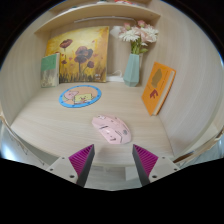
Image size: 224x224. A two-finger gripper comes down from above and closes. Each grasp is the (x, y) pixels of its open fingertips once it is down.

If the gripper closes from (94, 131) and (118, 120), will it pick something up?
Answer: Yes

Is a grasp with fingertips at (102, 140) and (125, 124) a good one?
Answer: Yes

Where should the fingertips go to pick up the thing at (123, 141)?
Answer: [[102, 142], [131, 130]]

